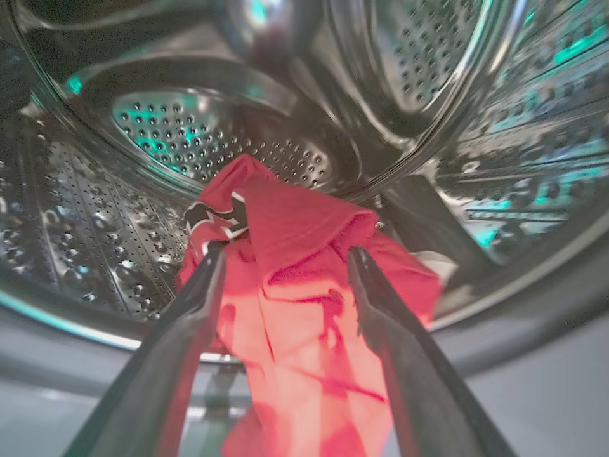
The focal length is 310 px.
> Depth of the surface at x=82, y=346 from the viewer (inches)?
6.0
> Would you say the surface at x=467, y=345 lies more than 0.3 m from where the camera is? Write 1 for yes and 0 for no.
0
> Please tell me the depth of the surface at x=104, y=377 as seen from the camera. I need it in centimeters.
14.8
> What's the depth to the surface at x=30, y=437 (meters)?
0.112
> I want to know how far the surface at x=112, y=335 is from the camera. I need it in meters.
0.166
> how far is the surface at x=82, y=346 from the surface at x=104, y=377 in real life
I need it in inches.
0.8
